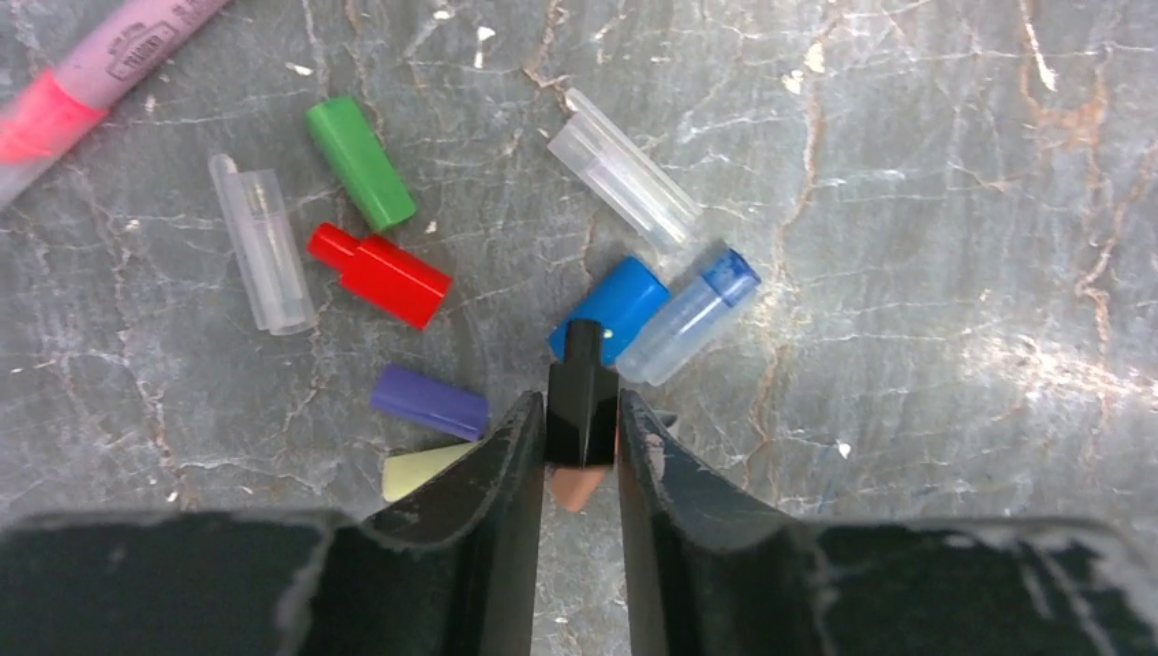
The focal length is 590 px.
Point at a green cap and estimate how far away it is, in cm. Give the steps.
Pixel: (343, 137)
Opposite edges: (338, 176), (381, 150)
Apparent size = √((381 - 338)² + (176 - 150)²) = 50 px
Physical size ≈ 1.1 cm
Depth = focal length × physical size / apparent size = 590 × 1.1 / 50 = 13.0 cm
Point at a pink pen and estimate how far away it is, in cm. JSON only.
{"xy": [74, 92], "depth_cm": 12.5}
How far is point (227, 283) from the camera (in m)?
0.151
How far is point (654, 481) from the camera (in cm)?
8.9
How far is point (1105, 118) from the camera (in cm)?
15.0
